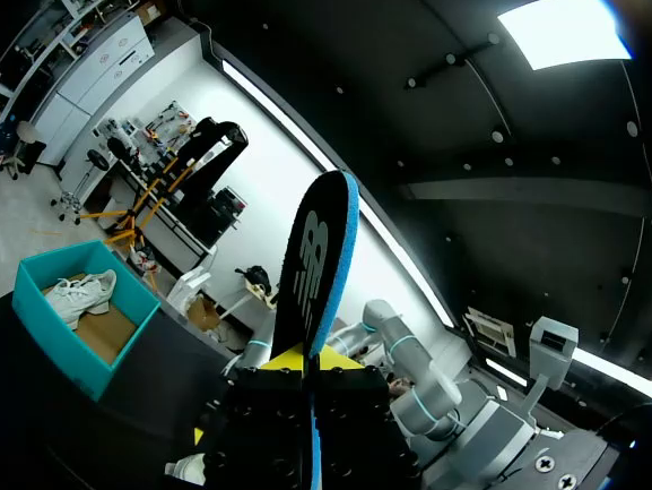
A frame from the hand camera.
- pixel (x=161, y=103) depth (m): 2.35
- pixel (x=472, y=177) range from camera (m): 1.91
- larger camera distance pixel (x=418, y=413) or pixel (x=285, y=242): pixel (x=285, y=242)
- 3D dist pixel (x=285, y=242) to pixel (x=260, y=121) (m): 1.75
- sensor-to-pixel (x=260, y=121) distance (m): 2.94
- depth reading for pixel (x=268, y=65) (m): 2.45
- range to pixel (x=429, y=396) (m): 0.45
